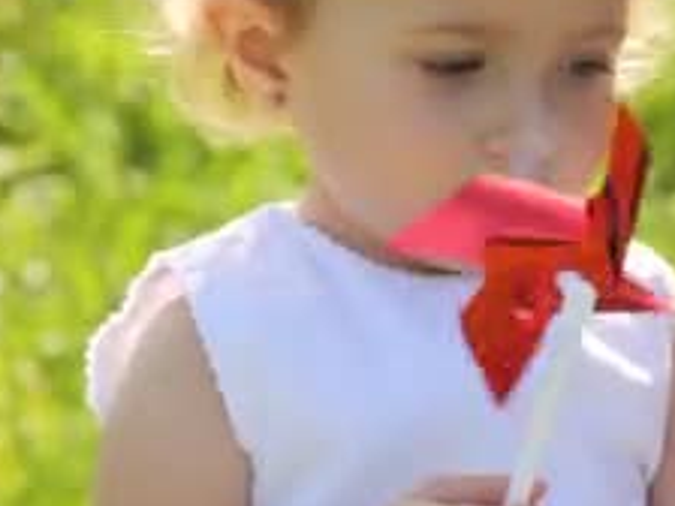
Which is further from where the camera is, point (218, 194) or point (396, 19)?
point (218, 194)

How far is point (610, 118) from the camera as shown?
4.67m

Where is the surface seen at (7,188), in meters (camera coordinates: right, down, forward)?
(-0.39, -0.08, 9.87)

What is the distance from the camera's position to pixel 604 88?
4678 mm

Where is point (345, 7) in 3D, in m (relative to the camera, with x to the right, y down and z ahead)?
(0.00, -0.14, 4.65)

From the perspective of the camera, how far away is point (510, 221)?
4.37 metres

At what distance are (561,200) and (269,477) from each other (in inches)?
11.8

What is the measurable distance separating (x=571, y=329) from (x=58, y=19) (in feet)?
20.9

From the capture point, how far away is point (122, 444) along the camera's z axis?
182 inches

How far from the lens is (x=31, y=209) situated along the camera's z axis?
9442 millimetres

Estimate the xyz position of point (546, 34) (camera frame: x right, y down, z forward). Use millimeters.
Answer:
(115, -120, 4589)

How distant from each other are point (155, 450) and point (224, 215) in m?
4.68

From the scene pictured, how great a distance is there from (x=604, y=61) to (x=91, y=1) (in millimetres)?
5982

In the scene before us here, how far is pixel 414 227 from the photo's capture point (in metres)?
4.43

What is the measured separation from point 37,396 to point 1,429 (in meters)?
0.11

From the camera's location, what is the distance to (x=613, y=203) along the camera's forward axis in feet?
14.3

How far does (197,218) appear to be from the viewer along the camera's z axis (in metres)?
9.30

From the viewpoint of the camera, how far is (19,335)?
897 centimetres

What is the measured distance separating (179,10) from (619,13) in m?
0.37
